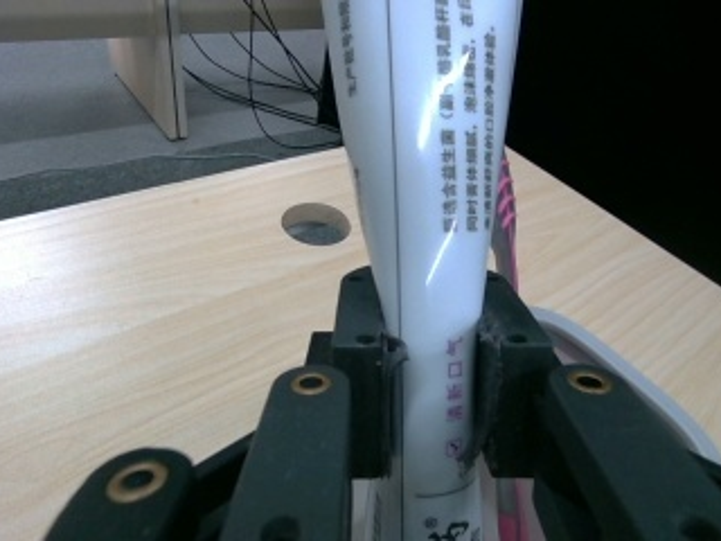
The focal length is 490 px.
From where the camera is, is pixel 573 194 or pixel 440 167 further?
pixel 573 194

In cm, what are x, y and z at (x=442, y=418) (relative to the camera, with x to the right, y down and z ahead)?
(1.4, 2.6, 8.4)

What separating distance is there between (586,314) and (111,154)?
141.1cm

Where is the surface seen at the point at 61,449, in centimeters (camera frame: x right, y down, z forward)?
(-12.5, 7.5, 21.0)

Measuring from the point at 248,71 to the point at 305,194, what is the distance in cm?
166.4

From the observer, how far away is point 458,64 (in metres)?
0.074

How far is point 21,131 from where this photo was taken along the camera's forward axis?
1.393 m

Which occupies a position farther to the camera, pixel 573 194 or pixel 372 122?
pixel 573 194

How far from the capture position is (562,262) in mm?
362

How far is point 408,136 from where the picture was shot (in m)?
0.075

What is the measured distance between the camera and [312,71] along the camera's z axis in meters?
1.871

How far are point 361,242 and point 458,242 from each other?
26.7cm

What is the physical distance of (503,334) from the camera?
0.253 ft

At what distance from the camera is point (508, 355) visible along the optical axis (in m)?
0.074

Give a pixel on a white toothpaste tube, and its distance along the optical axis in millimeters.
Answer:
[433, 246], 79 millimeters

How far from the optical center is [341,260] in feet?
1.076

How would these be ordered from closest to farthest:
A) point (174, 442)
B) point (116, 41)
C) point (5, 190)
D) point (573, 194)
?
1. point (174, 442)
2. point (573, 194)
3. point (5, 190)
4. point (116, 41)

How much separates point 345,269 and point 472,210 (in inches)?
9.65
